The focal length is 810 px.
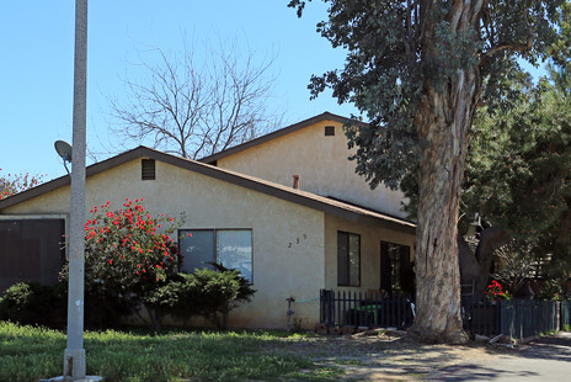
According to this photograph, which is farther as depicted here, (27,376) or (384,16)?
(384,16)

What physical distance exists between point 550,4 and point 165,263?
36.5 ft

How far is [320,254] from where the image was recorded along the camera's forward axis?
812 inches

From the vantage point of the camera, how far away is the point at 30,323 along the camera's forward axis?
2043 centimetres

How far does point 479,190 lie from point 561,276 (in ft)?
32.7

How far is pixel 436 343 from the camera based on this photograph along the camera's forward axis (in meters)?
17.4

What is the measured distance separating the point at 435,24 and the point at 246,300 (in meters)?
8.26

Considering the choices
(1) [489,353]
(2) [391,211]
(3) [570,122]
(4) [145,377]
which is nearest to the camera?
(4) [145,377]

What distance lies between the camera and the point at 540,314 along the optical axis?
22453 millimetres

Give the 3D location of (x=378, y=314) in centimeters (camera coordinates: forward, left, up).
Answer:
(2016, -233, -309)

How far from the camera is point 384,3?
57.3ft

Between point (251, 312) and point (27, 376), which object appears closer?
point (27, 376)

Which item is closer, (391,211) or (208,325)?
(208,325)

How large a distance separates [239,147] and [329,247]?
8690 millimetres

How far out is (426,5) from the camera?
57.0ft

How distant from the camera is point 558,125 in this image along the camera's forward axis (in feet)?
67.5

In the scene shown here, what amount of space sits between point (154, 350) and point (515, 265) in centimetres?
1844

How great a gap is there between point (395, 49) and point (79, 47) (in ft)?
26.8

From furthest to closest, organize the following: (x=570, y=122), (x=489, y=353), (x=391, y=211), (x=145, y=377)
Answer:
(x=391, y=211)
(x=570, y=122)
(x=489, y=353)
(x=145, y=377)

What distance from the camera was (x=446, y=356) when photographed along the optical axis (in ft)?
50.4

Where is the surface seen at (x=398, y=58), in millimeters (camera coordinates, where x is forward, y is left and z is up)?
(17962, -2495, 2929)

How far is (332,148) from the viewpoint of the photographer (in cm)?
2776

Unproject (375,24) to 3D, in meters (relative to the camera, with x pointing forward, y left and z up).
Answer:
(17.31, -1.93, 3.55)
